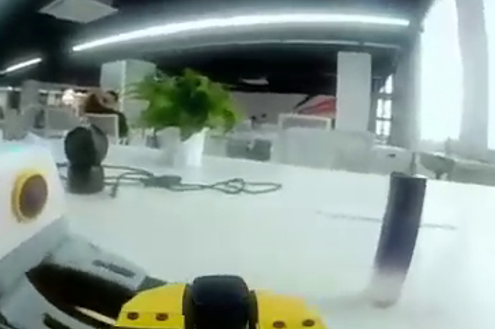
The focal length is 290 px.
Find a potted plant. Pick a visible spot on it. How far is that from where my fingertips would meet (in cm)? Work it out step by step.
Where the fingertips would meet: pixel (256, 268), depth ≈ 12.8 cm
Potted plant: pixel (186, 106), depth ≈ 87.9 cm
Ahead = object depth - fingertip depth = 87.9 - 12.8 = 75.1 cm
Right of the fingertips ≈ -15.3 cm
Down from the fingertips ≈ -19.1 cm
Straight-line distance = √(ahead² + right² + down²) = √(75.1² + (-15.3)² + (-19.1)²) = 79.0 cm
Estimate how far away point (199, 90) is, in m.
0.873
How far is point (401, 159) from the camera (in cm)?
252.6
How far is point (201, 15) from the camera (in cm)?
390.8
